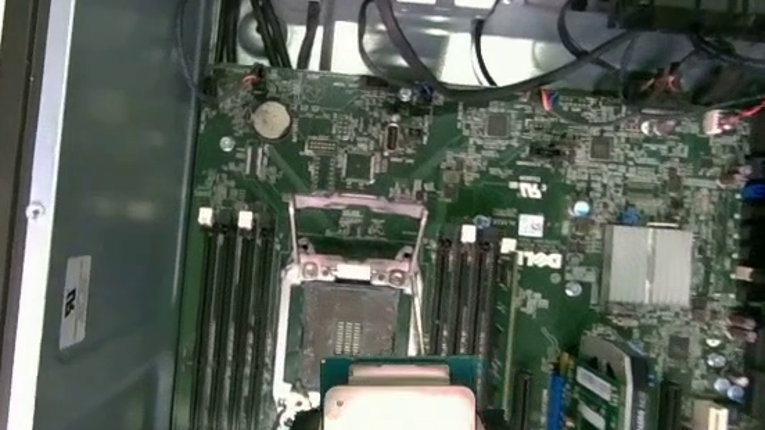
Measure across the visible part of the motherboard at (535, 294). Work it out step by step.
Physical size ≈ 30.1 cm
Edge pixels: (185, 273), (733, 306)
Apparent size = sqrt((733 - 185)^2 + (306 - 273)^2) = 549 px
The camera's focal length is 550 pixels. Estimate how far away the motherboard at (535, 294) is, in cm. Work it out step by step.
Depth = focal length * physical size / apparent size = 550 * 30.1 / 549 = 30.2 cm
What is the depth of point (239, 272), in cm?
29.4
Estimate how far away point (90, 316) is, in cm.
19.9
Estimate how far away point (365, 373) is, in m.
0.15
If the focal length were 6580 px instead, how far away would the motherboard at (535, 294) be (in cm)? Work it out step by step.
Depth = focal length * physical size / apparent size = 6580 * 30.1 / 549 = 360.8 cm
